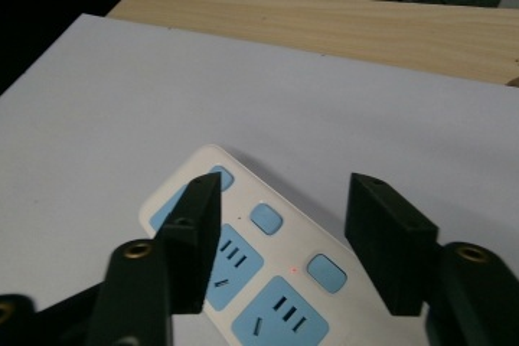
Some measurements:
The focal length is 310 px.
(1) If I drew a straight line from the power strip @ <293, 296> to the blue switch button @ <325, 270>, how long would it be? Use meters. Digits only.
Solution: 0.019
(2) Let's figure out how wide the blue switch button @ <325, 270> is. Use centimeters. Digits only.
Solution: 1.1
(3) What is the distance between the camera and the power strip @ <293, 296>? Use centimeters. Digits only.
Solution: 14.4
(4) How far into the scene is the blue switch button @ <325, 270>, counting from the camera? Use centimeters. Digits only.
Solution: 14.5
